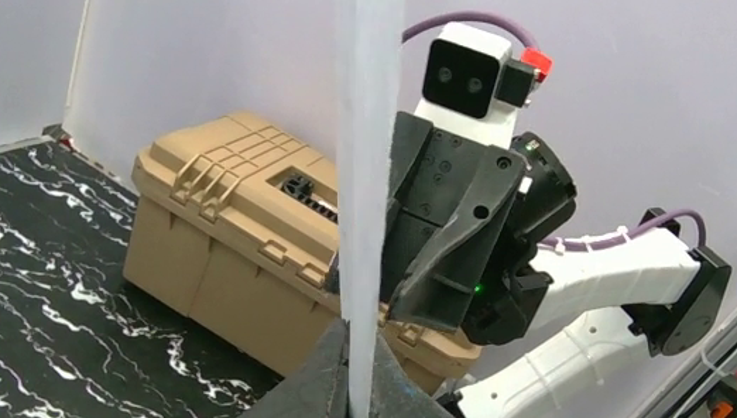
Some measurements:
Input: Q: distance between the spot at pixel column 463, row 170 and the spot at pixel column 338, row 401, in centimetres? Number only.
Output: 25.0
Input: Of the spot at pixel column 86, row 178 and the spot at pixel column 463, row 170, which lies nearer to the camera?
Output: spot at pixel column 463, row 170
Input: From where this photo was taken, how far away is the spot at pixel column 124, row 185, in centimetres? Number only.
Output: 98.2
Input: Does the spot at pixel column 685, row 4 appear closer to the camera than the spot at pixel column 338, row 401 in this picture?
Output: no
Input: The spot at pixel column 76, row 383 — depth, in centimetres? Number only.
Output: 62.1
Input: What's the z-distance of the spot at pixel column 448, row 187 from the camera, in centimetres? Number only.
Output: 33.1
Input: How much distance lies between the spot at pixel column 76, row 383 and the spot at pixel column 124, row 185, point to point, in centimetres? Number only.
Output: 43.0
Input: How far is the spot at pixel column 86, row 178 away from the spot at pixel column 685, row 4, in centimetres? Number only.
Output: 84.8
